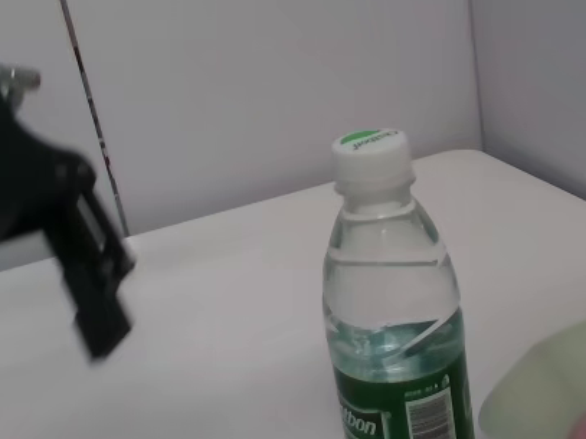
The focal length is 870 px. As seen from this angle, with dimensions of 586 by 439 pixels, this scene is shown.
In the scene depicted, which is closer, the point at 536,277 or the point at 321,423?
the point at 321,423

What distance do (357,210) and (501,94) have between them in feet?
1.69

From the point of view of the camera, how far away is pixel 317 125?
2.759ft

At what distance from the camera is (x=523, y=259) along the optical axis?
2.070ft

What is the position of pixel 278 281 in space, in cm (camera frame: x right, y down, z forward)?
(-1.1, 4.7, 66.4)

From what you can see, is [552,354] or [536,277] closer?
[552,354]

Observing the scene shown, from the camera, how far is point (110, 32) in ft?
2.47

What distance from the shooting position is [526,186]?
75.6 cm

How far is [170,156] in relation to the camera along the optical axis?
0.81m

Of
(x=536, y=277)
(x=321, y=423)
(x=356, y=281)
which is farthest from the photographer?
(x=536, y=277)

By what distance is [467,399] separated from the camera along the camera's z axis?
388 millimetres

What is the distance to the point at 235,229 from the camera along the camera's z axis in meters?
0.78

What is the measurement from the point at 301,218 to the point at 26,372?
274mm

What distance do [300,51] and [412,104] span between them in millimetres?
131

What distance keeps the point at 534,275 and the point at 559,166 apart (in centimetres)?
18.5

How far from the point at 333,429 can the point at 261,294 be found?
0.18 metres

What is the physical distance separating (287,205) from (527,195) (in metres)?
0.22

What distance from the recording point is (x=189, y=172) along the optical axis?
2.692ft

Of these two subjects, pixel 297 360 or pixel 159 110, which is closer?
pixel 297 360

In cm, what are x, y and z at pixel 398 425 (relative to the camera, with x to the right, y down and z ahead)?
(4.5, 8.8, 37.2)

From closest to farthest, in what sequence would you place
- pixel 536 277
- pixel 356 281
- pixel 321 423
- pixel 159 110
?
pixel 356 281, pixel 321 423, pixel 536 277, pixel 159 110

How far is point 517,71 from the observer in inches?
30.80

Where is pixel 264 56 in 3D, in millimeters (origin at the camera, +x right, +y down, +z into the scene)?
(-26, -149, 800)
